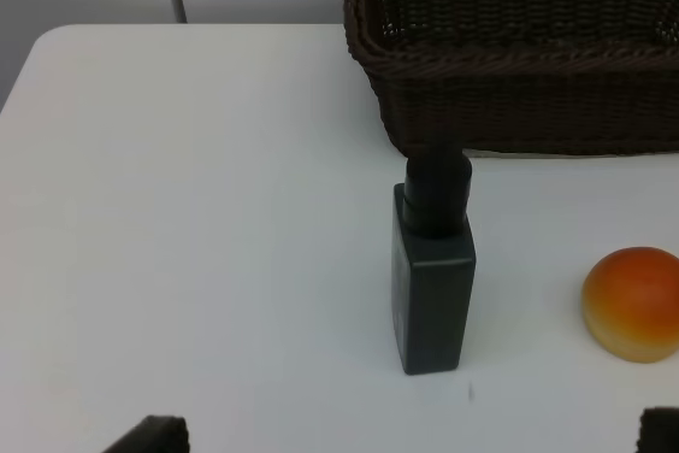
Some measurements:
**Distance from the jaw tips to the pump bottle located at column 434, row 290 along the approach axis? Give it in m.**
0.220 m

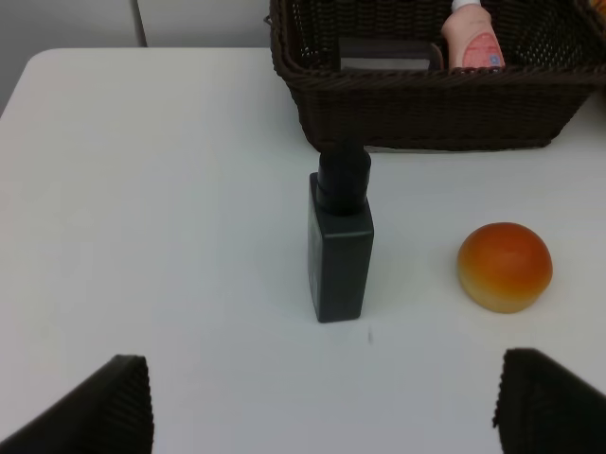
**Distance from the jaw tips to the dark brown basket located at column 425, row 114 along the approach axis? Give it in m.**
0.392 m

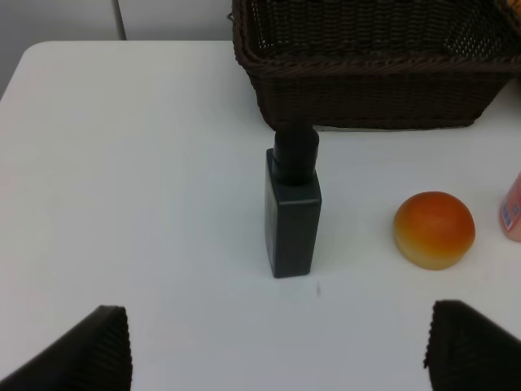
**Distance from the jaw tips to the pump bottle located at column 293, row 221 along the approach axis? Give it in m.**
0.221 m

